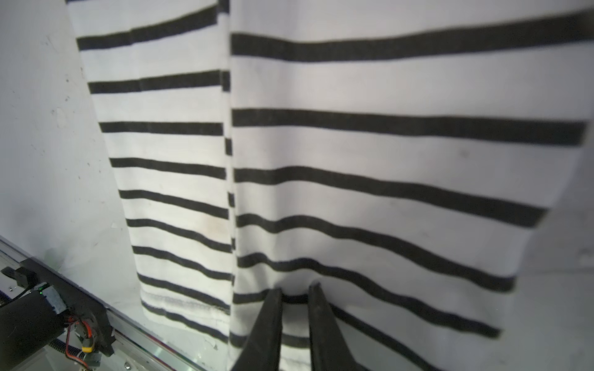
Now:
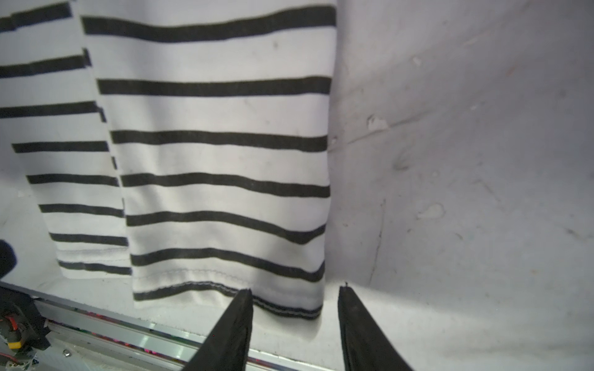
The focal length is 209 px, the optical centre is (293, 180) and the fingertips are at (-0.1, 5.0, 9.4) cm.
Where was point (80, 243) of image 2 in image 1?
[164, 289]
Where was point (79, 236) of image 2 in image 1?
[164, 282]
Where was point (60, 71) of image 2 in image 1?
[176, 134]
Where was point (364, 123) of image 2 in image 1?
[575, 254]
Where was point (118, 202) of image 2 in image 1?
[207, 260]
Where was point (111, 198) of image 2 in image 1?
[201, 254]
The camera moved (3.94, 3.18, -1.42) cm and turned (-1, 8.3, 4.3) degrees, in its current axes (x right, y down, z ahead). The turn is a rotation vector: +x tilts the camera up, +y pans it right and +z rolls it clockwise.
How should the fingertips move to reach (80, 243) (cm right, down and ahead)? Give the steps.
In image 1: (164, 289)
Lens distortion: small
Without the rotation = (164, 289) rotated by (1, -8.3, -4.3) degrees = (129, 307)
Parallax in y = 307 - 243 = 64 px
Pixels from centre = 307 - 180 = 127 px
Depth = (focal length · move down - pixels from centre · move ahead) / parallax = (209 · 3.18 - 127 · (-1.42)) / 64 = (664.62 - (-180.34)) / 64 = 844.96 / 64 = 13.2 cm
Right of the camera ≈ -13.6 cm
Down from the camera ≈ 3.8 cm
Offset = (right, down, depth) - fingertips = (-13.6, 3.8, 13.2) - (-0.1, 5.0, 9.4) = (-13.5, -1.2, 3.8) cm
Between the fingers? no
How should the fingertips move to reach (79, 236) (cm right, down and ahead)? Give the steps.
In image 1: (164, 282)
Lens distortion: small
Without the rotation = (164, 282) rotated by (1, -8.3, -4.3) degrees = (128, 300)
Parallax in y = 300 - 236 = 64 px
Pixels from centre = 300 - 180 = 120 px
Depth = (focal length · move down - pixels from centre · move ahead) / parallax = (209 · 3.18 - 120 · (-1.42)) / 64 = (664.62 - (-170.4)) / 64 = 835.02 / 64 = 13.0 cm
Right of the camera ≈ -13.4 cm
Down from the camera ≈ 3.3 cm
Offset = (right, down, depth) - fingertips = (-13.4, 3.3, 13.0) - (-0.1, 5.0, 9.4) = (-13.3, -1.7, 3.6) cm
Between the fingers? no
